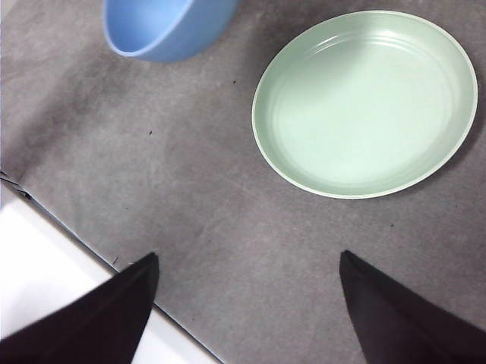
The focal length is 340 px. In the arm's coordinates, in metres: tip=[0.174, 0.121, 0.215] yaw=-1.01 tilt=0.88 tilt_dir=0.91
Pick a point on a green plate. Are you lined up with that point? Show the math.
Green plate: at (366, 102)
Spot straight below the gripper: (337, 309)
Offset right in the image ≈ 0.050 m
Offset up in the image ≈ 0.192 m
Image right, in the arm's axes = (cos(yaw), sin(yaw)) = (cos(-1.01), sin(-1.01)) = (0.532, -0.847)
Image up, in the arm's axes = (-sin(yaw), cos(yaw)) = (0.847, 0.532)
Move = offset right × image right + offset up × image up = 0.050 × (0.532, -0.847) + 0.192 × (0.847, 0.532) = (0.189, 0.060) m
New position = tip + move = (0.174, 0.121) + (0.189, 0.060) = (0.363, 0.181) m
Length of the move = √(0.189² + 0.060²) = 0.198 m
Lined up (within 0.02 m)? 0.198 ≥ 0.02, so no
